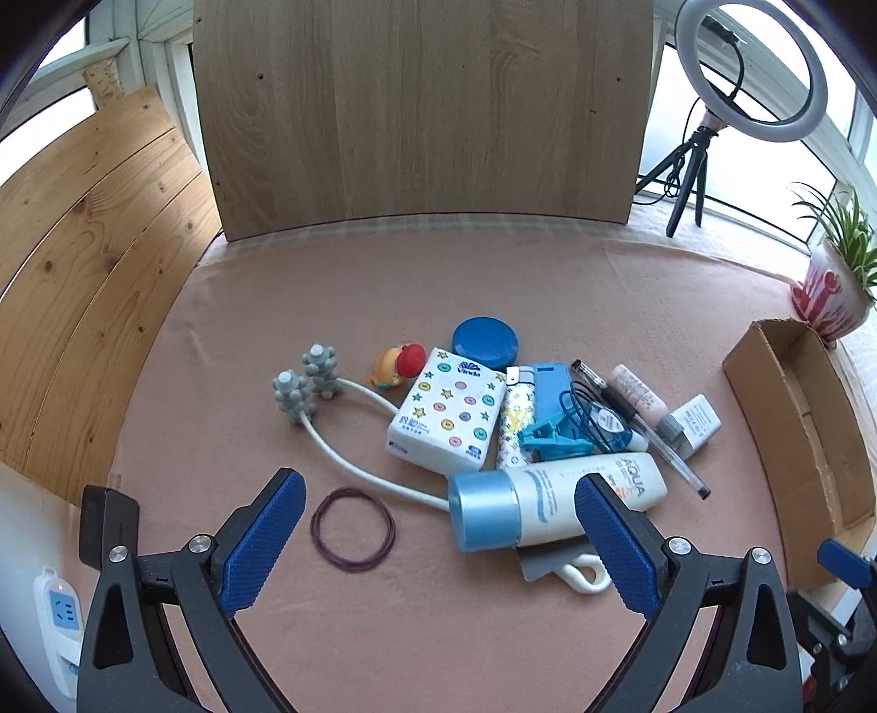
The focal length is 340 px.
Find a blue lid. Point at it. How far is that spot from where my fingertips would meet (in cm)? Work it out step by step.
Where the fingertips would meet: pixel (439, 461), depth ≈ 13.1 cm
Blue lid: pixel (485, 340), depth ≈ 24.9 cm
Ahead = object depth − fingertip depth = 24.9 − 13.1 = 11.8 cm
Right of the fingertips ≈ 3.4 cm
Down from the fingertips ≈ -5.9 cm
Total distance = √(ahead² + right² + down²) = √(11.8² + 3.4² + (-5.9)²) = 13.6 cm
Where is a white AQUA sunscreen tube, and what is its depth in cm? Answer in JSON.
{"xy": [525, 506], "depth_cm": 15.6}
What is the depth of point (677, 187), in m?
0.365
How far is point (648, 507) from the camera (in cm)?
17.1
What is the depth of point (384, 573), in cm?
17.0
